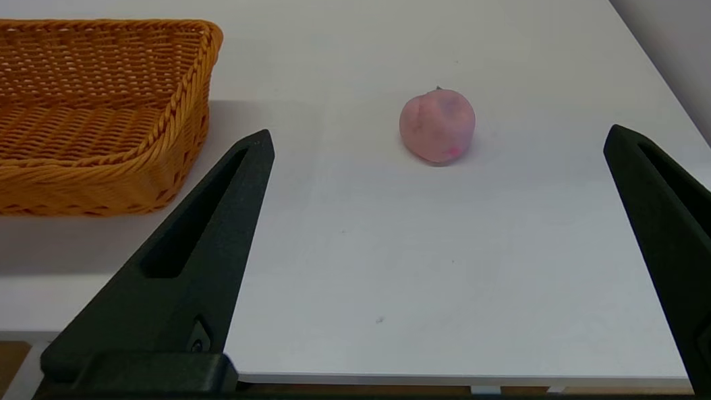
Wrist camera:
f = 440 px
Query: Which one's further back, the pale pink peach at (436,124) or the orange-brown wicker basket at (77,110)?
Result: the orange-brown wicker basket
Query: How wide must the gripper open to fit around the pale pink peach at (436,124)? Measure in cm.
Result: 6.6 cm
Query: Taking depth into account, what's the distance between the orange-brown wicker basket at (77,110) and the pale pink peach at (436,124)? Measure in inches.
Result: 14.5 in
